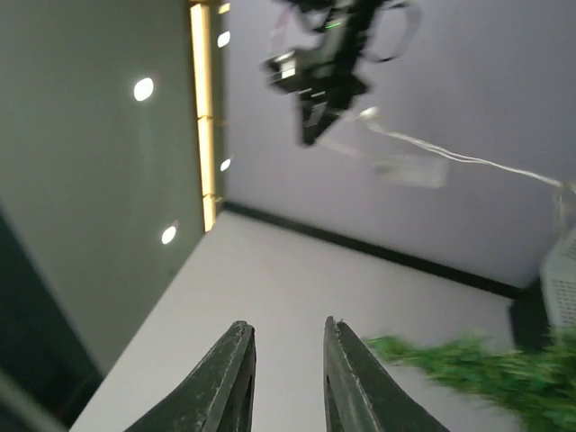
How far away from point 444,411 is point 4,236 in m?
2.018

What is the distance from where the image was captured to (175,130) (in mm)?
2660

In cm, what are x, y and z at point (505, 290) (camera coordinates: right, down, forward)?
(64.7, 21.6, 105.1)

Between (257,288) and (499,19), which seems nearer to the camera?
(499,19)

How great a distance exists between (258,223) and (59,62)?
4.206 ft

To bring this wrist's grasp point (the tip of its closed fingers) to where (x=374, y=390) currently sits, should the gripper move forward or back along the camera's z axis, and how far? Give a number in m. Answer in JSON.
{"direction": "back", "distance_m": 0.037}

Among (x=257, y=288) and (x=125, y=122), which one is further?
(x=125, y=122)

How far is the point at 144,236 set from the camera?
8.673ft

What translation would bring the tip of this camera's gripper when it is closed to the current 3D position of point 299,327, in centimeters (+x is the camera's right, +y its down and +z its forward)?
(2.4, 24.7, 81.4)

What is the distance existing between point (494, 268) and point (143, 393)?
3.222 feet

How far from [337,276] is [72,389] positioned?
9.089 feet

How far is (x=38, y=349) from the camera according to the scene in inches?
96.61

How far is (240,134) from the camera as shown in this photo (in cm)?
100.5

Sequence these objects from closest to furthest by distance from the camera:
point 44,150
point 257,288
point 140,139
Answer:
point 257,288
point 44,150
point 140,139

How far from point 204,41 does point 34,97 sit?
4.801 ft

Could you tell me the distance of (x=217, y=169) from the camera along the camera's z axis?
3239 millimetres

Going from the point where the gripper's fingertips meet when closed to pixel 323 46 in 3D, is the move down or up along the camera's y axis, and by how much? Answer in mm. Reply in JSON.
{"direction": "up", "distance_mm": 230}

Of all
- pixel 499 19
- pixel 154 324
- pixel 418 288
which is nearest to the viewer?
pixel 499 19

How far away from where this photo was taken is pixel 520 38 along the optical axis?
2.188 ft

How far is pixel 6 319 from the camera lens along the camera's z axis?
216.0 centimetres

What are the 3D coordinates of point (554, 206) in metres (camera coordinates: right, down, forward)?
(0.648, -0.029, 0.854)

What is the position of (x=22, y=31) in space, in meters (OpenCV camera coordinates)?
(-1.081, -0.753, 1.414)

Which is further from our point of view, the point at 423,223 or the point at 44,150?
the point at 44,150

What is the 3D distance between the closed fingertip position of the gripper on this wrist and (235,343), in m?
0.023

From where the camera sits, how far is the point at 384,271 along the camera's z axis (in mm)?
1086

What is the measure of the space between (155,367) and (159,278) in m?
2.421

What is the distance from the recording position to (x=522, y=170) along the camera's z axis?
824 millimetres
